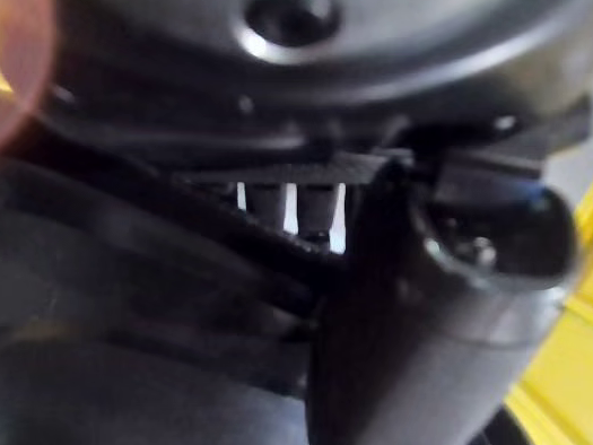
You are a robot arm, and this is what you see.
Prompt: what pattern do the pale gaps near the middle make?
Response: a row of light vertical slits

Prompt: Compared with the spot at (x=67, y=395), is the spot at (x=205, y=149) closer to the camera?
Response: yes

Prompt: Looking at this photo, what's the depth of the housing at (x=83, y=418) (cm)? Number only.
Response: 9

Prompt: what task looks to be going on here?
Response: it's hard to tell from such a tight close-up, but the camera seems to be right up against some black equipment.

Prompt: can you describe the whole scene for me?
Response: it's a blurry close-up of shiny black parts, with a rounded piece across the top and a hollow, tube-like piece at the lower right. a few pale slits show through near the middle, and there's bright yellow along the right side.

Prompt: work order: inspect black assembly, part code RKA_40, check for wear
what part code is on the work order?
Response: the part code is RKA_40.

